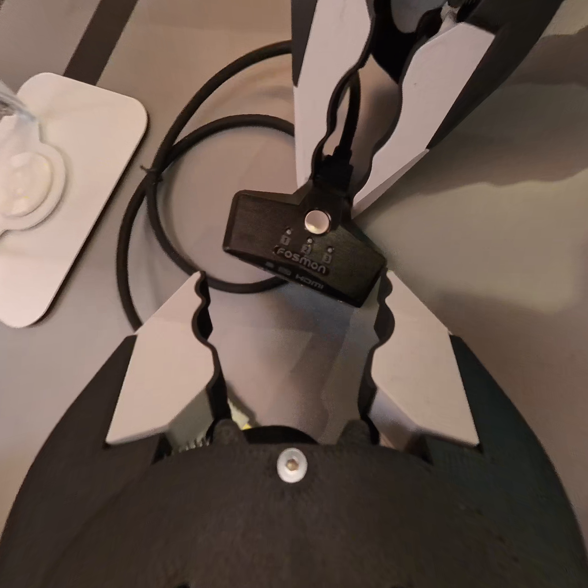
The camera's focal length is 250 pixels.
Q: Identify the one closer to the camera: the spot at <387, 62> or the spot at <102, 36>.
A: The spot at <387, 62>
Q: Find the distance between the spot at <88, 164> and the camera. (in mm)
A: 222 mm
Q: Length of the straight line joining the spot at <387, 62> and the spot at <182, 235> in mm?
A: 179 mm
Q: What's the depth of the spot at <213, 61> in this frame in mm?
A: 221 mm
